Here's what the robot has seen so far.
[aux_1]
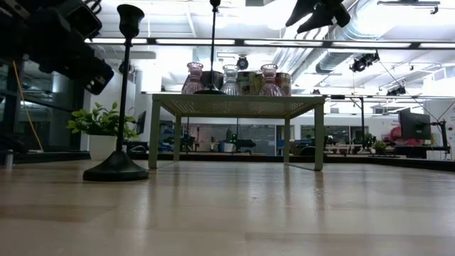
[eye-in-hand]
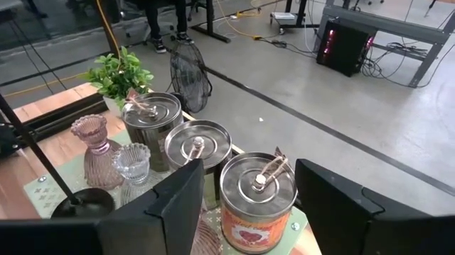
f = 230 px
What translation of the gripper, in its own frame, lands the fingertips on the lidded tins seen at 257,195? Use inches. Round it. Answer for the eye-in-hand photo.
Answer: Right: 1 in, down: 3 in, forward: 3 in
